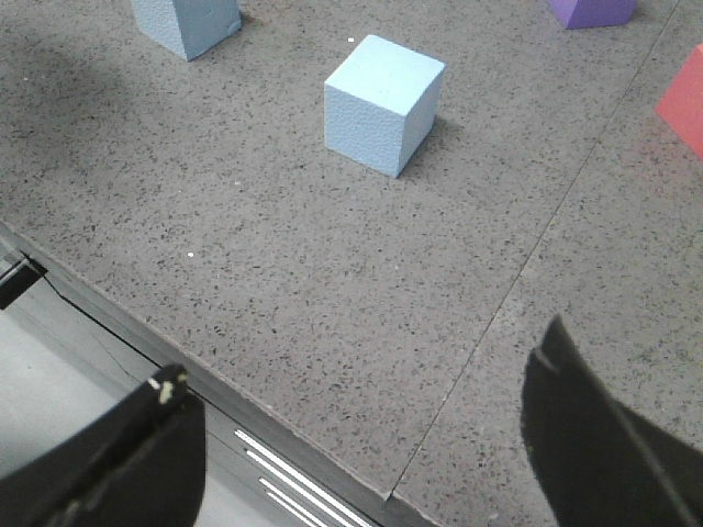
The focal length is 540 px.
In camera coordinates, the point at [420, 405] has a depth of 0.295 m.
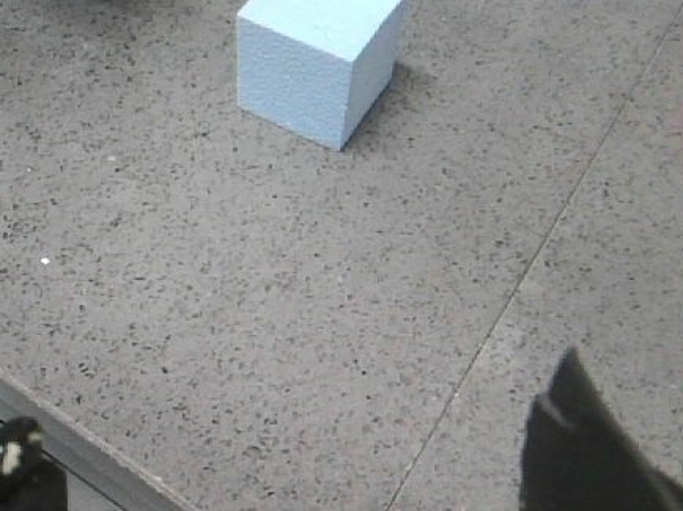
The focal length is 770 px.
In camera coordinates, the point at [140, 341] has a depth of 0.315 m.
